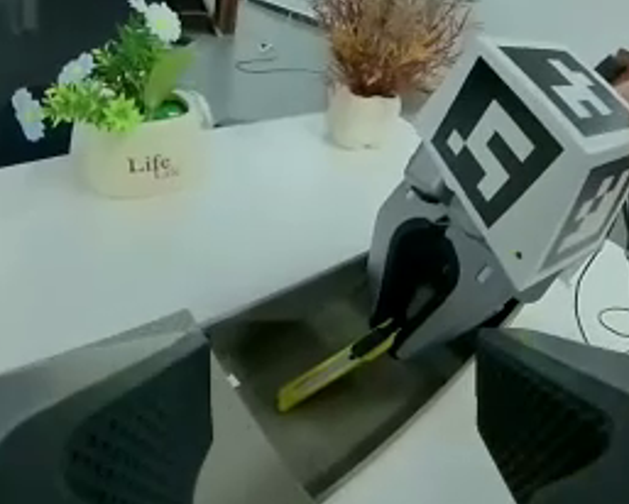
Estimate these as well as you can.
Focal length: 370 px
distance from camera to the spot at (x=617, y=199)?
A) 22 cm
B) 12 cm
B
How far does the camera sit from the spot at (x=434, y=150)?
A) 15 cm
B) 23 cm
A
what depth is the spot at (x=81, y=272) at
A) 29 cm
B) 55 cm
A
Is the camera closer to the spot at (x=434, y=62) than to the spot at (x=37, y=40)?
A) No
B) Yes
B
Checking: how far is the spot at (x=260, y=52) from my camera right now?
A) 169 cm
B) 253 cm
B
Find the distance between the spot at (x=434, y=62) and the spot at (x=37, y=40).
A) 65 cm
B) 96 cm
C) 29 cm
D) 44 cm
A
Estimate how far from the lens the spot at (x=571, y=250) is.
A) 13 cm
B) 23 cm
A
